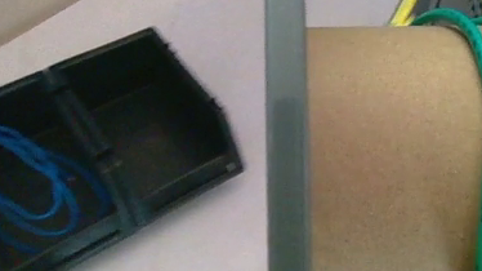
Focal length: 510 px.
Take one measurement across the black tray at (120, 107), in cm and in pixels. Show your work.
Actual span ≈ 18.3 cm
Edge pixels: (39, 72), (131, 234)
Apparent span = √((131 − 39)² + (234 − 72)²) = 186 px
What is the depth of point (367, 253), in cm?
9.4
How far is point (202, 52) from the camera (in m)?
0.64
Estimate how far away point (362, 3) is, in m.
0.74
